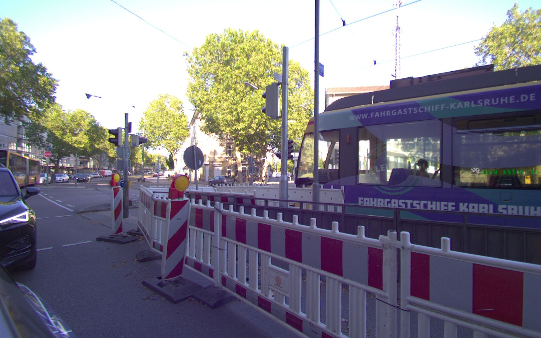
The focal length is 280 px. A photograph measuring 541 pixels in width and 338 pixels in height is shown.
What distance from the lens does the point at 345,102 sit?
6.57 metres

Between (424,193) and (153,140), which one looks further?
(153,140)

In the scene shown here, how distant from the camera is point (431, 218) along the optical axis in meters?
5.25

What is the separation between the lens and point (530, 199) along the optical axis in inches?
175

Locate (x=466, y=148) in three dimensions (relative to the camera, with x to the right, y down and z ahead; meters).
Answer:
(3.55, -0.34, 4.99)

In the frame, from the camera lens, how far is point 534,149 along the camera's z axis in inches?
176

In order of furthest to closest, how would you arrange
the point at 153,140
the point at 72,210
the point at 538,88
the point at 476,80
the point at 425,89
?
the point at 153,140
the point at 72,210
the point at 425,89
the point at 476,80
the point at 538,88

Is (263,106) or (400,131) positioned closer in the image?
(263,106)

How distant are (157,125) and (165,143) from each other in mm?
3894

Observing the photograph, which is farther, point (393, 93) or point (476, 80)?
point (393, 93)

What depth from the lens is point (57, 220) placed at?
8796mm

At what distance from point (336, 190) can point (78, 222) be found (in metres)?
7.62

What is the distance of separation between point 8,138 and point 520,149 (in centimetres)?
7964

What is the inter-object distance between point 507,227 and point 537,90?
2.16 meters

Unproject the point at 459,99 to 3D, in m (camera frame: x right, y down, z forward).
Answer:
(3.47, -1.20, 5.07)

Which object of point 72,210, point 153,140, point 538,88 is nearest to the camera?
point 538,88

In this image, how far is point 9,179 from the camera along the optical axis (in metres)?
4.76

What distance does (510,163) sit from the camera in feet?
15.1

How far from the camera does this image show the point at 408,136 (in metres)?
5.52

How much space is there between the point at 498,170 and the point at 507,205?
1.87ft

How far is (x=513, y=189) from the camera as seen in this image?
457 cm

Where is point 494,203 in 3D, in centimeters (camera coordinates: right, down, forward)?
(383, 58, 471)

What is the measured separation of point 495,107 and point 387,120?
1.71 meters
